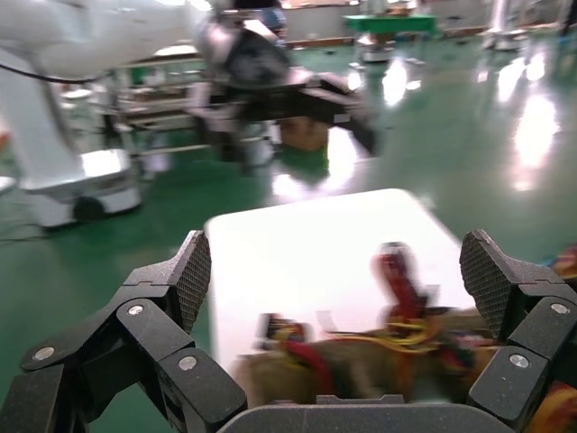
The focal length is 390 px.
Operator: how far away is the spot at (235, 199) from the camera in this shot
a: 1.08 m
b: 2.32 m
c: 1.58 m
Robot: b
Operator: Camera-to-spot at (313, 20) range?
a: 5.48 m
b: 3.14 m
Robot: a
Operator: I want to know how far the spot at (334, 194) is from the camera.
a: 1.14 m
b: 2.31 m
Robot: b
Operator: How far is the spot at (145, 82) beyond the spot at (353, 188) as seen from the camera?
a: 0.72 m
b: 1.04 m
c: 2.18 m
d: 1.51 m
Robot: a
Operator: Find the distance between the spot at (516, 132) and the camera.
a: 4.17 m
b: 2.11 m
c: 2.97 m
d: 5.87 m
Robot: c
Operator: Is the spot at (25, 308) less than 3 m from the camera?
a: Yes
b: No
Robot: a
